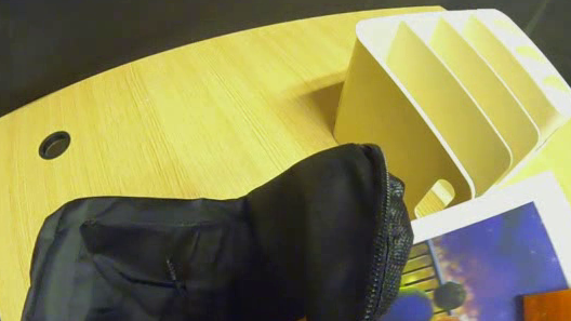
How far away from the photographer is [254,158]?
457mm

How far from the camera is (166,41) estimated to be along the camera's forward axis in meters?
0.576

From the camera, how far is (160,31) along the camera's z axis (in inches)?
21.62

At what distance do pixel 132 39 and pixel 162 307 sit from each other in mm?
491

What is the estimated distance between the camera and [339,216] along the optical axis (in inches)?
5.44

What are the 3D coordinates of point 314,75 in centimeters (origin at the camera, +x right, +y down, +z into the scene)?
(4.7, -16.7, 57.7)

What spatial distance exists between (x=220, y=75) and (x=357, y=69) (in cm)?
27.3

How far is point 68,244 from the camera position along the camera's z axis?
11.61 inches

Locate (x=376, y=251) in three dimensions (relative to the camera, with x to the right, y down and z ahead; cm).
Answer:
(3.3, 3.8, 12.0)

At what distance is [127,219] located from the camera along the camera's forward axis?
319mm

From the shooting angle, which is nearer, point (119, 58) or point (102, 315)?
point (102, 315)

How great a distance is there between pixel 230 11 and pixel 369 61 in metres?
0.360

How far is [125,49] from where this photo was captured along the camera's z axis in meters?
0.542

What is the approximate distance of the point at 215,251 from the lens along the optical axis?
314mm

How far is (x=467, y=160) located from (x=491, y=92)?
0.110m

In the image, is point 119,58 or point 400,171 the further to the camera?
point 119,58

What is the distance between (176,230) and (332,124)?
288mm

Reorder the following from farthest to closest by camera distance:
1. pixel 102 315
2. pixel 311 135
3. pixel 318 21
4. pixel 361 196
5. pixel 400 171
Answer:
pixel 318 21 > pixel 311 135 > pixel 400 171 > pixel 102 315 > pixel 361 196

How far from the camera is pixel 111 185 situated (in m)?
0.420

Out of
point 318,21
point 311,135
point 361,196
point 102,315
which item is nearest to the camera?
point 361,196

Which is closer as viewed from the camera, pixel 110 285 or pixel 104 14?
pixel 110 285

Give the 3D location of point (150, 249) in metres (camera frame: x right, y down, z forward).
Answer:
(-0.133, 0.095, 0.310)

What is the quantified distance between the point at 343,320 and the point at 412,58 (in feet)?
1.223
